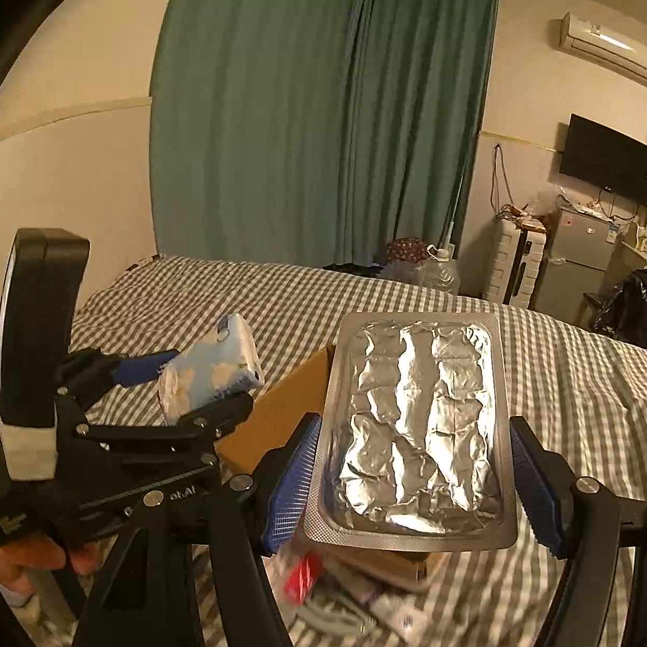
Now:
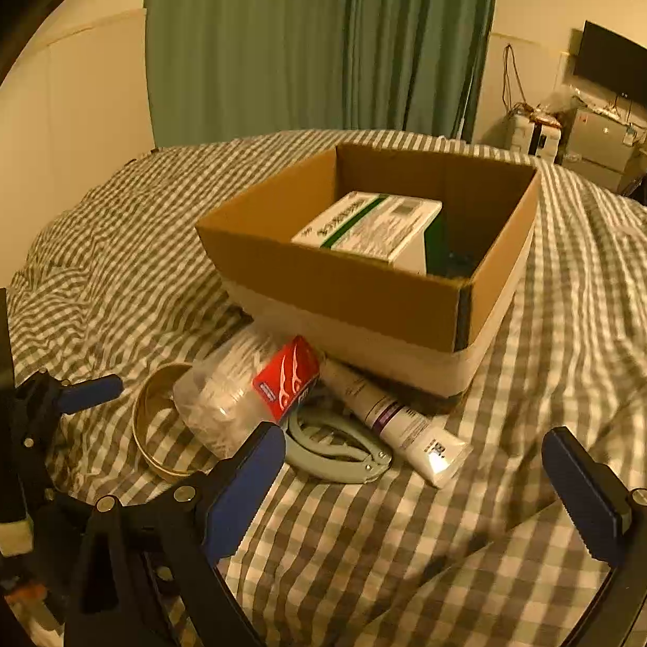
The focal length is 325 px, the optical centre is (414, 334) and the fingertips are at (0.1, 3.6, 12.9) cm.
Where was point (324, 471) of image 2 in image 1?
[329, 628]
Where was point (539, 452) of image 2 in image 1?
[478, 623]
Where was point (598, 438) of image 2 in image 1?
[524, 615]
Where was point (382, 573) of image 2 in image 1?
out of view
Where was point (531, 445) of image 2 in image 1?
[473, 618]
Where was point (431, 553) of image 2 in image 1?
out of view
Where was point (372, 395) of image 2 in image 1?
[363, 584]
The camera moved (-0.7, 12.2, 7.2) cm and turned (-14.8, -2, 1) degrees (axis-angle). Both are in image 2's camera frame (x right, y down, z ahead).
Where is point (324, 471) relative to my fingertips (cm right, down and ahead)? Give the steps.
In image 1: (329, 628)
Lens distortion: too large to triangulate
Estimated depth ≈ 18.0 cm
Right of the camera ≈ -5.4 cm
Down from the camera ≈ 8.3 cm
From the fingertips = (right, down, depth) − fingertips = (-5.4, 8.3, 18.0) − (0.1, 3.6, 12.9) = (-5.5, 4.7, 5.1) cm
If I closed now, would that point be between the fingertips? no
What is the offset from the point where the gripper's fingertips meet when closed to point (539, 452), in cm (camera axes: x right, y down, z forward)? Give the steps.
In image 1: (478, 623)
Lens distortion: too large to triangulate
Estimated depth ≈ 17.4 cm
Right of the camera ≈ 7.4 cm
Down from the camera ≈ 7.0 cm
From the fingertips = (right, down, depth) − fingertips = (7.4, 7.0, 17.4) − (0.1, 3.6, 12.9) = (7.3, 3.4, 4.5) cm
If I closed now, would that point be between the fingertips? no
